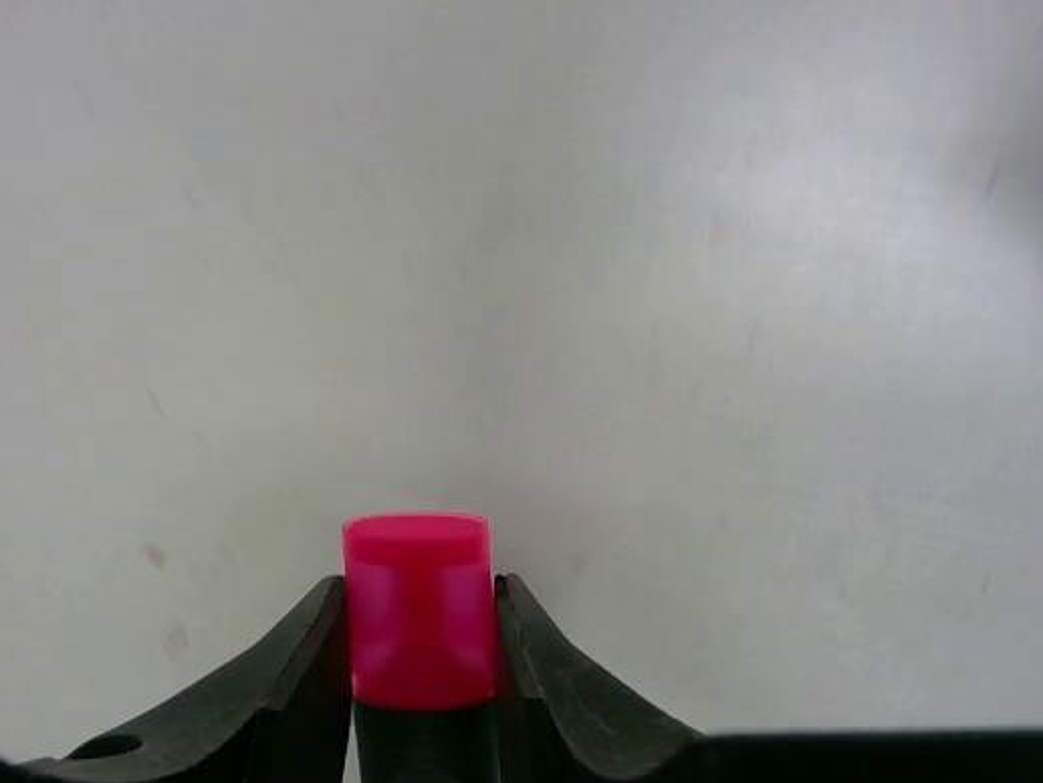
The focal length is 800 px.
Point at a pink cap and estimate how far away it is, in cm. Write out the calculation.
Location: (420, 586)
Edges: (415, 515), (427, 708)
Size in pixels = sqrt((427 - 415)^2 + (708 - 515)^2) = 193 px
Physical size ≈ 3.4 cm
Distance from the camera = focal length * physical size / size in pixels = 800 * 3.4 / 193 = 14.1 cm
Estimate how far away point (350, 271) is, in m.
0.221
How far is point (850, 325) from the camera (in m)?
0.190
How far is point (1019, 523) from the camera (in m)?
0.186
